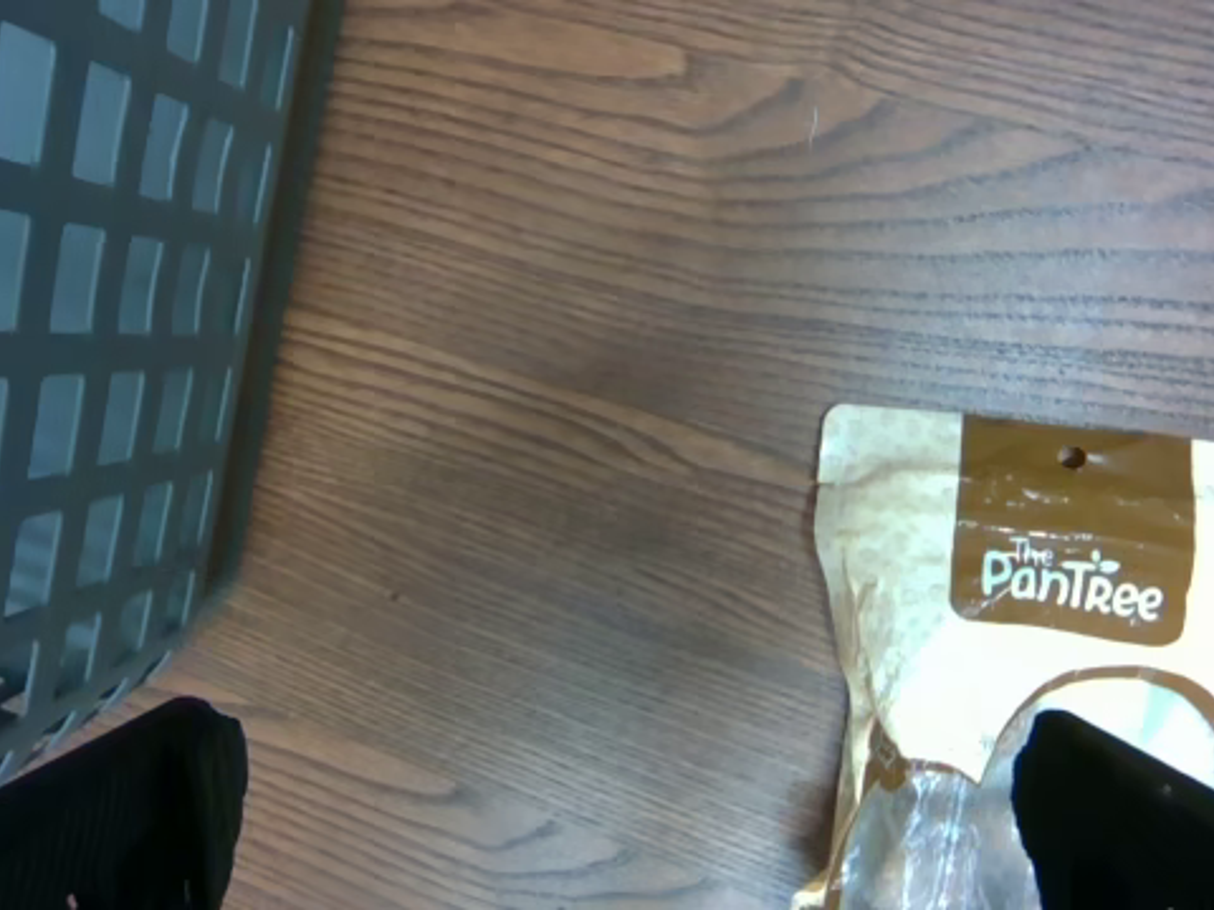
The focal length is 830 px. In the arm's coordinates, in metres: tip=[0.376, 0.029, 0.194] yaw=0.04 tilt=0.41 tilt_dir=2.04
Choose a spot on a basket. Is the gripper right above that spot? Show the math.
Basket: pixel (39, 304)
Spot straight below the gripper: (719, 507)
Offset right in the picture ≈ -0.145 m
Offset up in the picture ≈ 0.060 m
Picture right, in the arm's axes = (cos(yaw), sin(yaw)) = (cos(0.04), sin(0.04)) = (0.999, 0.040)
Picture up, in the arm's axes = (-sin(yaw), cos(yaw)) = (-0.040, 0.999)
Move = offset right · picture right + offset up · picture up = -0.145 · (0.999, 0.040) + 0.060 · (-0.040, 0.999) = (-0.147, 0.054) m
Goal = tip + move = (0.376, 0.029) + (-0.147, 0.054) = (0.229, 0.083) m
Distance to move = √((-0.147)² + 0.054²) = 0.157 m
Lined up (within 0.02 m)? 0.157 ≥ 0.02, so no
